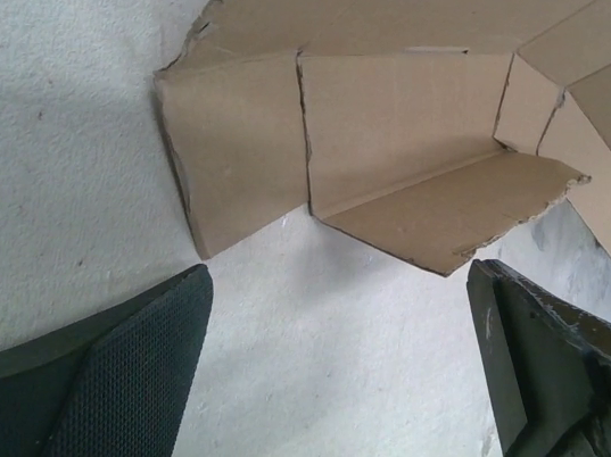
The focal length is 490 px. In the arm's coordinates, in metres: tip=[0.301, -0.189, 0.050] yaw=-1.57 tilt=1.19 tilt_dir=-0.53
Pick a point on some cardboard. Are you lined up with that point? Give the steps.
Cardboard: at (424, 42)
Spot straight below the gripper: (258, 262)
Error right in the picture ≈ 0.073 m
Error up in the picture ≈ 0.098 m
Picture right, in the arm's axes = (cos(yaw), sin(yaw)) = (cos(-1.57), sin(-1.57)) = (0.001, -1.000)
Picture up, in the arm's axes = (-sin(yaw), cos(yaw)) = (1.000, 0.001)
Move = error right × picture right + error up × picture up = 0.073 × (0.001, -1.000) + 0.098 × (1.000, 0.001) = (0.098, -0.073) m
New position = tip + move = (0.301, -0.189) + (0.098, -0.073) = (0.399, -0.262) m
Distance to move = √(0.098² + (-0.073)²) = 0.122 m
Lined up (within 0.02 m)? 0.122 ≥ 0.02, so no
